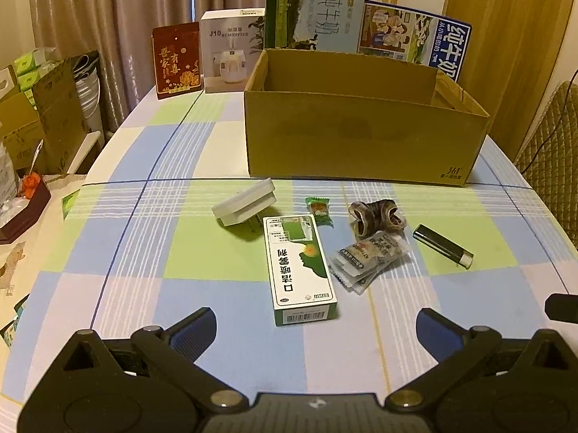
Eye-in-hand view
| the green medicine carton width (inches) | 2.2 |
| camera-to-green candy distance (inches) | 14.7 |
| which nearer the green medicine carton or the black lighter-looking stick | green medicine carton |
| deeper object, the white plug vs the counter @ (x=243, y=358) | white plug |
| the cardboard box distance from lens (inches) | 15.3 |
